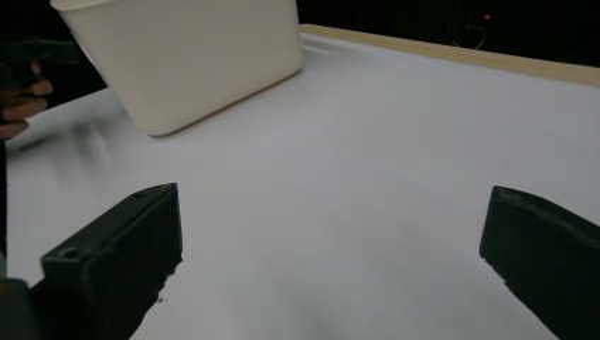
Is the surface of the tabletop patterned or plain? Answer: It looks plain, with only some soft shadows on it.
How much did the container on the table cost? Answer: The photo doesn't show what it cost, so I can't tell.
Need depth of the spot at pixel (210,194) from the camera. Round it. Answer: 27 cm
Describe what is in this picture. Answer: Two dark gripper fingers reach over a white tabletop with a pale container standing near the back, and part of a hand shows at the left edge.
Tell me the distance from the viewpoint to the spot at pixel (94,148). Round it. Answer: 38 cm
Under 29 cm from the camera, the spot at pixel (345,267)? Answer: yes
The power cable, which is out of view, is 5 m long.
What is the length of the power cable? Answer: The power cable is 5 m long.
